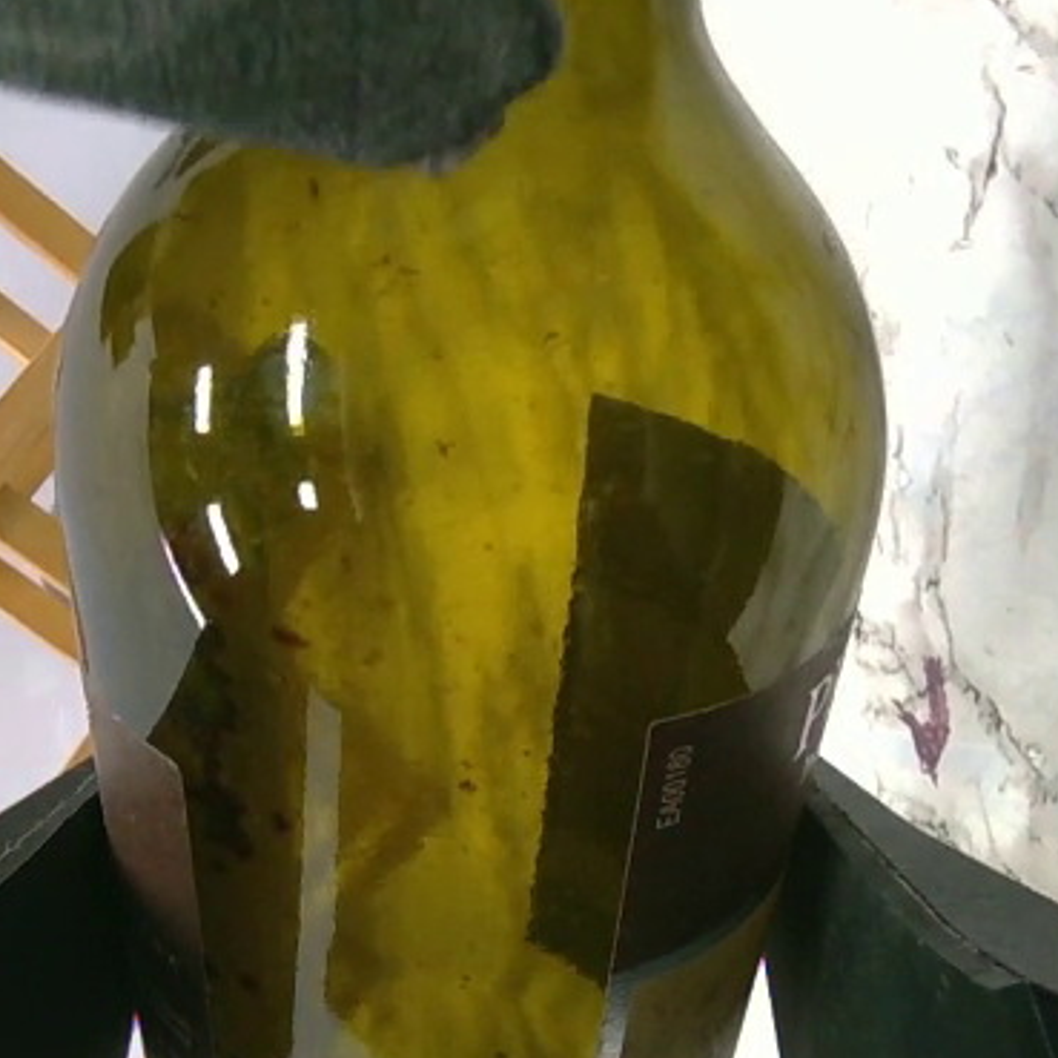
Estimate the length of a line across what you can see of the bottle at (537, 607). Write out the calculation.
Real size ≈ 6.3 cm
Opposite edges: (78, 607), (852, 607)
Size in the image = 852 − 78 = 774 px
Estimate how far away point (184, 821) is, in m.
0.091
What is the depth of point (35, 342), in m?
0.537
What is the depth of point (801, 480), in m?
0.082
